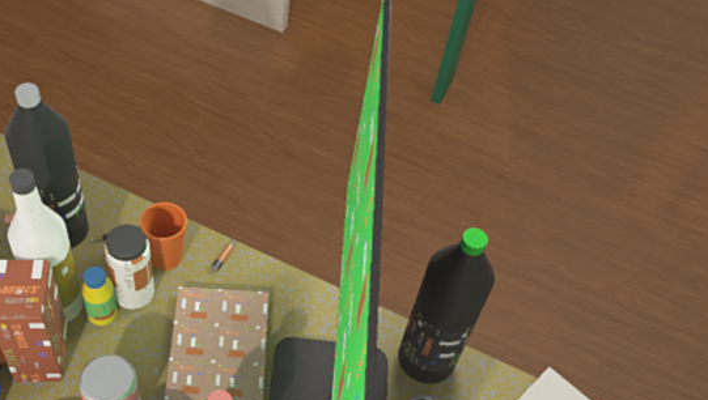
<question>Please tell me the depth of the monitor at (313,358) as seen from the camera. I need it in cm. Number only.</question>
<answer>129</answer>
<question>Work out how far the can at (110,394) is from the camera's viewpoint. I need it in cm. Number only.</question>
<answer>111</answer>
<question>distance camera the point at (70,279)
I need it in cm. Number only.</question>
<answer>122</answer>
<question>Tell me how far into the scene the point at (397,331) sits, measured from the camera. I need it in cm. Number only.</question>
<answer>135</answer>
